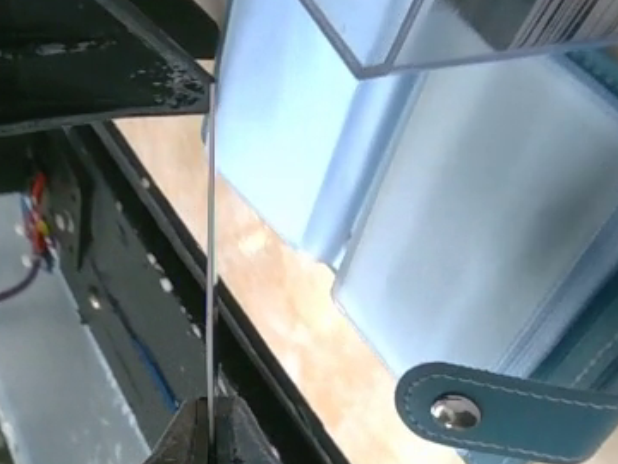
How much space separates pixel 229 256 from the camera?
1.003ft

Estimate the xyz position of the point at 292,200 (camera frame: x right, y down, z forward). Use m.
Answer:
(-0.006, -0.009, 0.229)

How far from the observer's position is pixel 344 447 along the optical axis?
257 millimetres

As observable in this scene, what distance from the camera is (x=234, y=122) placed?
240 mm

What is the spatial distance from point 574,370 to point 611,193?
39 millimetres

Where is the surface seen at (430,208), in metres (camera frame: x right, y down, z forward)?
(0.028, -0.005, 0.183)

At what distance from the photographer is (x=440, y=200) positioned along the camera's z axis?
180 millimetres

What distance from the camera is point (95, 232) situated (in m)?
0.440

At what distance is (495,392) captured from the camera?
146 mm

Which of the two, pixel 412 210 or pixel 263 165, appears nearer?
pixel 412 210

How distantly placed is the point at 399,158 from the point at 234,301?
0.144 meters

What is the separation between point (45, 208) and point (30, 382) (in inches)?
10.81

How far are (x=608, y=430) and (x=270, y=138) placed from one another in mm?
126

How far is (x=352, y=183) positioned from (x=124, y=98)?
0.080 m

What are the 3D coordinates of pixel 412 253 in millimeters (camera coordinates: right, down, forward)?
(25, 6, 190)

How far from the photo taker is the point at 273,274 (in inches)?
10.94

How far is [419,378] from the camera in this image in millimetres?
149

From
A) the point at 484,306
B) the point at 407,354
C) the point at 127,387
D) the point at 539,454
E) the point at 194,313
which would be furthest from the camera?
the point at 127,387

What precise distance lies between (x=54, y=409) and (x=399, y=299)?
0.518m

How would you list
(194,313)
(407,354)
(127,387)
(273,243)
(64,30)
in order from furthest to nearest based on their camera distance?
1. (127,387)
2. (194,313)
3. (273,243)
4. (64,30)
5. (407,354)

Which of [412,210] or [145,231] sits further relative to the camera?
[145,231]

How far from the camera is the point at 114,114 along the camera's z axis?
23.8 cm
